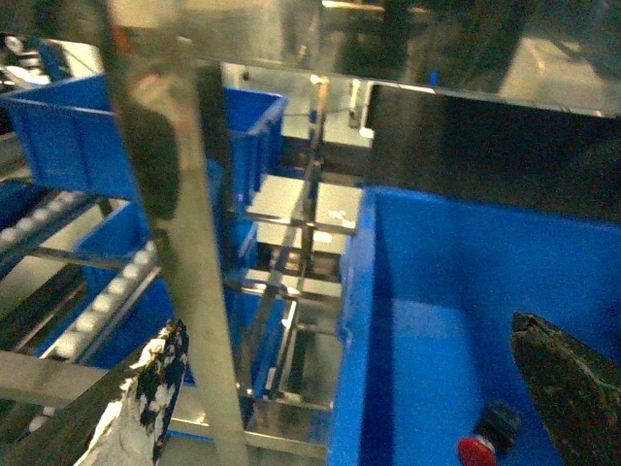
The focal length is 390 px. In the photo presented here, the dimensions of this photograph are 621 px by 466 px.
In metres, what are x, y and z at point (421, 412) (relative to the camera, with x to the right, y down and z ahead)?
(0.113, 0.192, 0.436)

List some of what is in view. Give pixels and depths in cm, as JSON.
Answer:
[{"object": "red button", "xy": [488, 440], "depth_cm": 38.8}]

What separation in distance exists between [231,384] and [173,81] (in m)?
0.263

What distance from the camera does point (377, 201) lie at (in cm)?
48.1

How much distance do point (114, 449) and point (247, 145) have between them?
2.193 ft

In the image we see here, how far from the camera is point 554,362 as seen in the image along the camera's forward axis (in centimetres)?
8.4

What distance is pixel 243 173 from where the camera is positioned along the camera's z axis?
2.342ft

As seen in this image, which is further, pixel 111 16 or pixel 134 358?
pixel 111 16

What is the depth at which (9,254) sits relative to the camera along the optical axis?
62.6 cm

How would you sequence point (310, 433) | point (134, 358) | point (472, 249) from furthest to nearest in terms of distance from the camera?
point (472, 249), point (310, 433), point (134, 358)

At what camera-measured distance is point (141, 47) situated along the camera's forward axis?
0.142 metres

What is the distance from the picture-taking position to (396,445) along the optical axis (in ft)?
1.329

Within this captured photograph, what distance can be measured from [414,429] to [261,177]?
0.579 meters

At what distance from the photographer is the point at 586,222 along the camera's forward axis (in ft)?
1.520

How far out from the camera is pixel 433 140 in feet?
1.482

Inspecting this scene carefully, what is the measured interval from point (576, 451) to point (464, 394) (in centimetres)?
41.9

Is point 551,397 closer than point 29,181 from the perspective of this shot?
Yes

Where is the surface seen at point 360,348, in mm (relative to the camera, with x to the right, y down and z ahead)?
(29, 79, 289)
